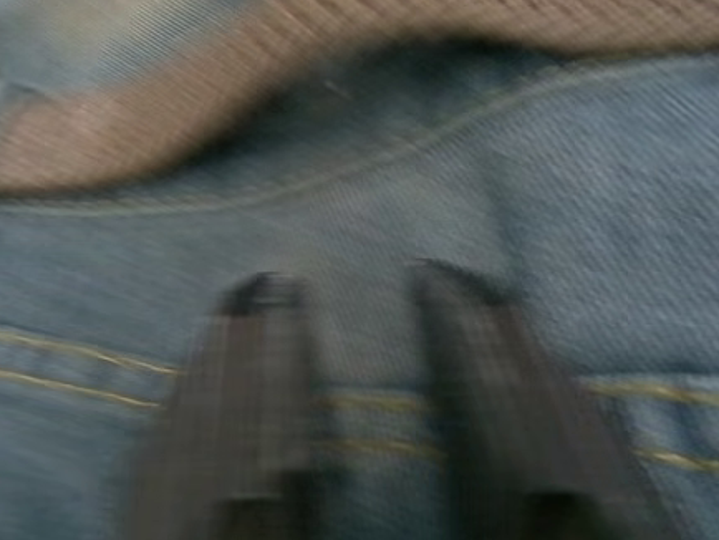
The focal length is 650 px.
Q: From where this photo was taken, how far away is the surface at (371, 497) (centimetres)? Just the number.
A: 9.2
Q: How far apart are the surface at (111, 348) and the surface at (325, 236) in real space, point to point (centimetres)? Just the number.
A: 4.5
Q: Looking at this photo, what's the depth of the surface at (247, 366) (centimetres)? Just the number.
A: 7.1
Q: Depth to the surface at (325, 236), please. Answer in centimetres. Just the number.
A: 11.2
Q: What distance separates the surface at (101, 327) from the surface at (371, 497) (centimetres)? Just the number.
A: 6.2
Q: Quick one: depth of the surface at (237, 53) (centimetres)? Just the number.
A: 11.9
